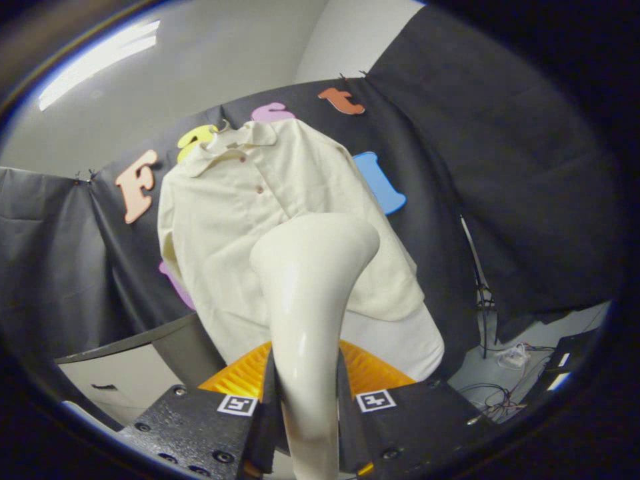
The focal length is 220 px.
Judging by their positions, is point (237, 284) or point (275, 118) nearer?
point (237, 284)

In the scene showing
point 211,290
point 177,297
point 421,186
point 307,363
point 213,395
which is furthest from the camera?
point 421,186

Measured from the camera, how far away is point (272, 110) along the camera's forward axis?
855 mm

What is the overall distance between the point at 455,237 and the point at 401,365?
2.404 feet

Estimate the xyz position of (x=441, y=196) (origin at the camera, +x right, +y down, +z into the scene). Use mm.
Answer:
(535, -223, 838)

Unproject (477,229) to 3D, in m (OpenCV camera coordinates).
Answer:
(0.758, -0.070, 0.856)

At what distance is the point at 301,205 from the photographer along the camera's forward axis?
411 millimetres

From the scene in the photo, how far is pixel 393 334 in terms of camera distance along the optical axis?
0.34 m

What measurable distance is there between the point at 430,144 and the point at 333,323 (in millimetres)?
1172

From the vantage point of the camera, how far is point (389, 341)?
0.33 metres

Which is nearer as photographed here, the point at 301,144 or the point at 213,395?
the point at 213,395

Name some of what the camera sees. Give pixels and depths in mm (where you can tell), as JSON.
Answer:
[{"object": "grey-topped cabinet", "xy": [136, 373]}, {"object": "cream garment steamer", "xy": [306, 300], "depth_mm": 111}, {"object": "ceiling light", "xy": [96, 60]}, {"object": "cream short-sleeved shirt", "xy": [249, 213], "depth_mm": 381}]

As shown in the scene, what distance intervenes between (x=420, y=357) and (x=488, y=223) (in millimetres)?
838

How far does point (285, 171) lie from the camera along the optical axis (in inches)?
16.95

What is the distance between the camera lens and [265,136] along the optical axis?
0.44 m

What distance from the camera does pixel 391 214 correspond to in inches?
31.86

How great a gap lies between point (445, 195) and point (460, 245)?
0.855ft

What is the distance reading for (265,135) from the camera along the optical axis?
44.1 cm
